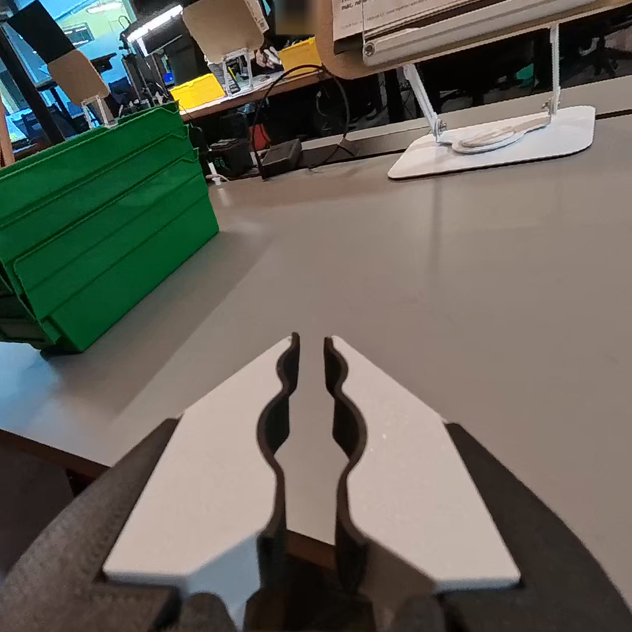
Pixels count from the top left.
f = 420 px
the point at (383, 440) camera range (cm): 8.6
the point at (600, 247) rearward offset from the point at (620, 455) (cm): 13.9
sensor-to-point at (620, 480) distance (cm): 17.5
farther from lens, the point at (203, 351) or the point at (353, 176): point at (353, 176)
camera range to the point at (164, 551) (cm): 6.2
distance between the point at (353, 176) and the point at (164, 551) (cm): 62.7
